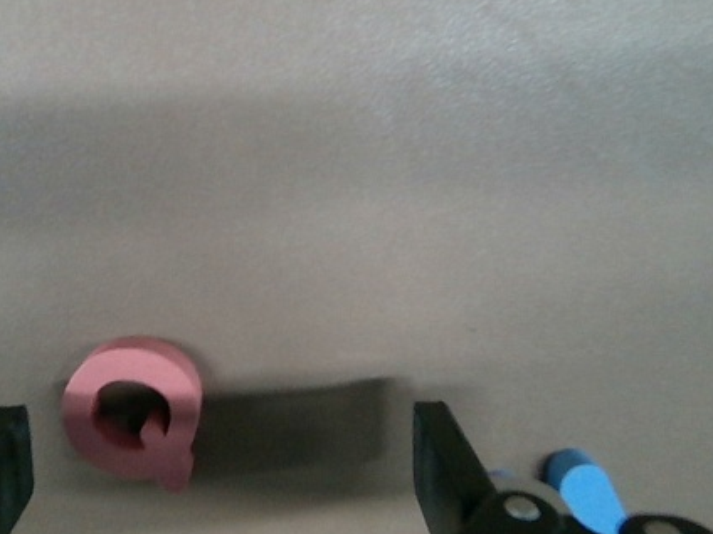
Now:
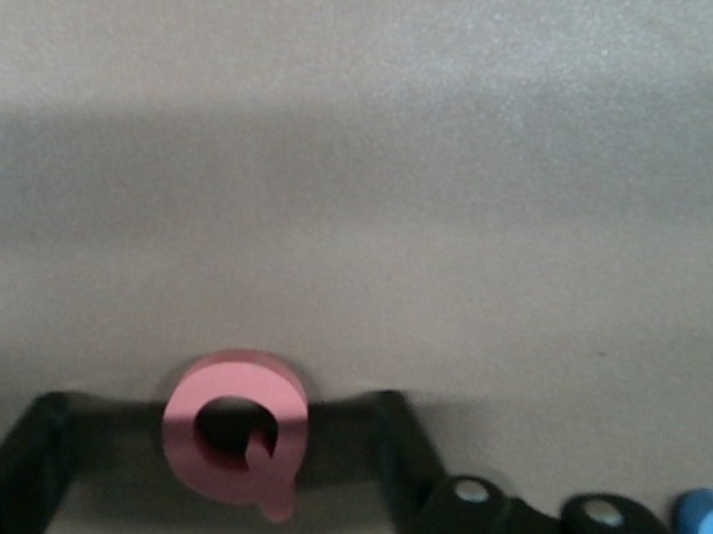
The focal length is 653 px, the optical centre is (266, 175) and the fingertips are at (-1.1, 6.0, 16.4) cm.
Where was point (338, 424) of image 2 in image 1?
[234, 403]
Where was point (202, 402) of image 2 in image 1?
[99, 385]
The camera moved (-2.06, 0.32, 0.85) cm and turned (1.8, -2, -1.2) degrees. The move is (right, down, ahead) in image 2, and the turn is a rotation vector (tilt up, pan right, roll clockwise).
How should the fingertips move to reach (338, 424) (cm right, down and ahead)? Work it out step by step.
In image 1: (234, 403)
Lens distortion: small
With the camera's turn undone = (234, 403) rotated by (-1.8, 2, 1.2) degrees = (252, 425)
Disparity in x = 252 - 338 = -86 px
Pixels from centre = 252 - 266 = -14 px
Depth = (focal length × move right - pixels from centre × move ahead) / disparity = (653 × (-2.06) - (-14) × 0.85) / (-86) = (-1345.18 - (-11.9)) / (-86) = -1333.28 / (-86) = 15.5 cm
Right of the camera = (x - centre x) × depth / focal length = (338 - 266) × 15.5 / 653 = 1.7 cm
Down from the camera = (y - centre y) × depth / focal length = (424 - 175) × 15.5 / 653 = 5.9 cm
Offset = (right, down, depth) - fingertips = (1.7, 5.9, 15.5) - (-1.1, 6.0, 16.4) = (2.8, -0.1, -0.9) cm
Is that point where the fingertips would close? maybe
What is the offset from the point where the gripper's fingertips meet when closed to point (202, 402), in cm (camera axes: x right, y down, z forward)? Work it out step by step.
In image 1: (99, 385)
Lens distortion: small
With the camera's turn undone = (99, 385) rotated by (-1.8, 2, 1.2) degrees = (117, 403)
Disparity in x = 117 - 202 = -85 px
Pixels from centre = 117 - 266 = -149 px
Depth = (focal length × move right - pixels from centre × move ahead) / disparity = (653 × (-2.06) - (-149) × 0.85) / (-85) = (-1345.18 - (-126.65)) / (-85) = -1218.53 / (-85) = 14.3 cm
Right of the camera = (x - centre x) × depth / focal length = (202 - 266) × 14.3 / 653 = -1.4 cm
Down from the camera = (y - centre y) × depth / focal length = (402 - 175) × 14.3 / 653 = 5.0 cm
Offset = (right, down, depth) - fingertips = (-1.4, 5.0, 14.3) - (-1.1, 6.0, 16.4) = (-0.3, -1.0, -2.1) cm
Is that point where the fingertips would close? maybe
